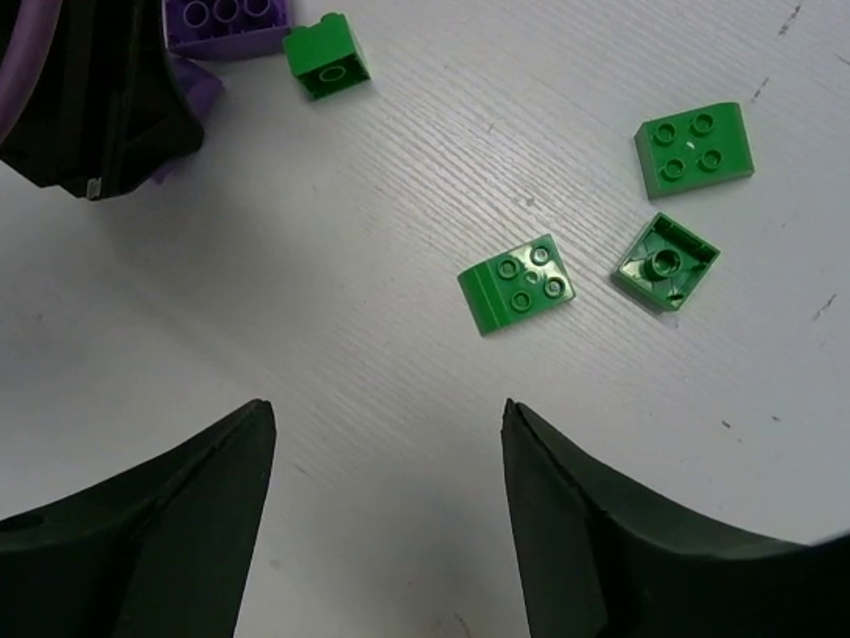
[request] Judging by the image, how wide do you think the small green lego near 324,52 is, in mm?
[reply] 32 millimeters, roughly.
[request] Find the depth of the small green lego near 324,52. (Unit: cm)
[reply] About 27.9 centimeters from the camera.
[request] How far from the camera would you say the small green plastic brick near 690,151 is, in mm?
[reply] Its depth is about 267 millimeters.
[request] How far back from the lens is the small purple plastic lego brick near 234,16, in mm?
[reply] Looks like 295 millimeters.
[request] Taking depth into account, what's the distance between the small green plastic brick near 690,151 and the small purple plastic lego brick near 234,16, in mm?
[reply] My estimate is 225 millimeters.
